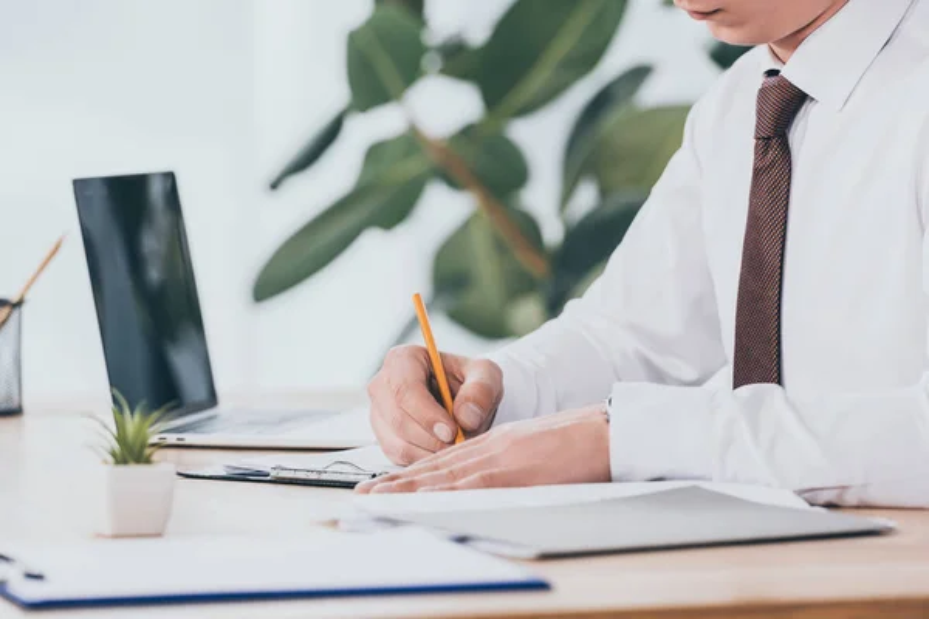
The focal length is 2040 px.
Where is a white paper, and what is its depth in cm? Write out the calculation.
Position in the image: (551, 497)
Edge pixels: (353, 503), (799, 497)
Span in pixels = sqrt((799 - 353)^2 + (503 - 497)^2) = 446 px
Physical span ≈ 30.3 cm
Distance = focal length * physical span / span in pixels = 2040 * 30.3 / 446 = 138.6 cm
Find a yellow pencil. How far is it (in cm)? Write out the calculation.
Position in the image: (435, 361)
Edge pixels: (415, 294), (460, 441)
Span in pixels = sqrt((460 - 415)^2 + (441 - 294)^2) = 154 px
Physical span ≈ 12.7 cm
Distance = focal length * physical span / span in pixels = 2040 * 12.7 / 154 = 168.2 cm
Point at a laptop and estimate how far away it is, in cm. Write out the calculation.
Position in the image: (174, 324)
Edge pixels: (75, 181), (263, 448)
Span in pixels = sqrt((263 - 75)^2 + (448 - 181)^2) = 327 px
Physical span ≈ 31.3 cm
Distance = focal length * physical span / span in pixels = 2040 * 31.3 / 327 = 195.3 cm
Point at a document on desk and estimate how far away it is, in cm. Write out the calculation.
Position in the image: (610, 519)
Edge pixels: (350, 523), (889, 528)
Span in pixels = sqrt((889 - 350)^2 + (528 - 523)^2) = 539 px
Physical span ≈ 35.1 cm
Distance = focal length * physical span / span in pixels = 2040 * 35.1 / 539 = 132.8 cm
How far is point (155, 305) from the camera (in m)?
1.98
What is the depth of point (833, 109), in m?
1.75
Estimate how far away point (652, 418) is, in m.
1.48
